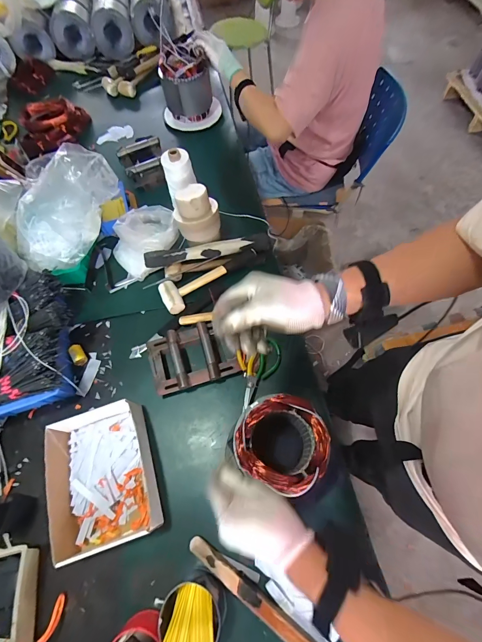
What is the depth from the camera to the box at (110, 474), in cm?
61.2
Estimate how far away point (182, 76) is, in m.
0.937
